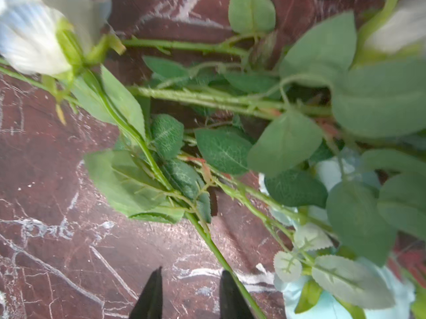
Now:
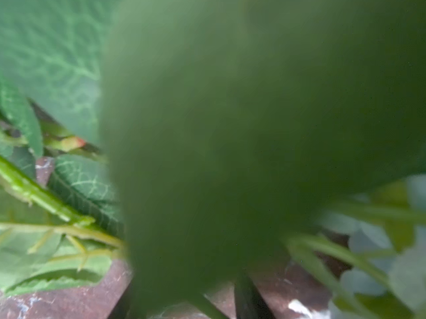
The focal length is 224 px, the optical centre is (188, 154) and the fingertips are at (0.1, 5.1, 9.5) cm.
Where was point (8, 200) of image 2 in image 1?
[143, 173]
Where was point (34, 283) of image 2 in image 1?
[146, 216]
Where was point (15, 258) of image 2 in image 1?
[146, 200]
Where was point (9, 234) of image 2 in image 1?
[145, 188]
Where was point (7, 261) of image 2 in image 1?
[142, 200]
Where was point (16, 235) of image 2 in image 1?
[147, 190]
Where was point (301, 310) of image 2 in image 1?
[261, 270]
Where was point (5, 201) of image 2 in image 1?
[142, 173]
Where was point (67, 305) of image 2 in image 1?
[128, 241]
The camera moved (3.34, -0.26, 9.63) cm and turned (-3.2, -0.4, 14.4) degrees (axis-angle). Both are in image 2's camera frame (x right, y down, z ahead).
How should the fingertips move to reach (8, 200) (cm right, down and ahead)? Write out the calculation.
Same point in image 1: (143, 173)
Lens distortion: small
Corrected for the turn = (143, 173) rotated by (3.2, 0.4, -14.4) degrees = (149, 171)
Parallax in x = 149 - 8 = 141 px
Pixels from centre = 149 - 188 = -39 px
Depth = (focal length * move right - pixels from centre * move ahead) / parallax = (224 * 3.34 - (-39) * 9.63) / 141 = (748.16 - (-375.57)) / 141 = 1123.73 / 141 = 8.0 cm
Right of the camera = (x - centre x) * depth / focal length = (8 - 188) * 8.0 / 224 = -6.4 cm
Down from the camera = (y - centre y) * depth / focal length = (200 - 154) * 8.0 / 224 = 1.6 cm
Offset = (right, down, depth) - fingertips = (-6.4, 1.6, 8.0) - (0.1, 5.1, 9.5) = (-6.5, -3.5, -1.5) cm
Between the fingers? no
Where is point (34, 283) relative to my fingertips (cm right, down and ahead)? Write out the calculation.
Same point in image 1: (146, 216)
Lens distortion: small
Corrected for the turn = (146, 216) rotated by (3.2, 0.4, -14.4) degrees = (163, 211)
Parallax in x = 163 - 34 = 129 px
Pixels from centre = 163 - 188 = -25 px
Depth = (focal length * move right - pixels from centre * move ahead) / parallax = (224 * 3.34 - (-25) * 9.63) / 129 = (748.16 - (-240.75)) / 129 = 988.91 / 129 = 7.7 cm
Right of the camera: about -5.3 cm
Down from the camera: about 4.1 cm
Offset = (right, down, depth) - fingertips = (-5.3, 4.1, 7.7) - (0.1, 5.1, 9.5) = (-5.4, -1.0, -1.8) cm
Between the fingers? no
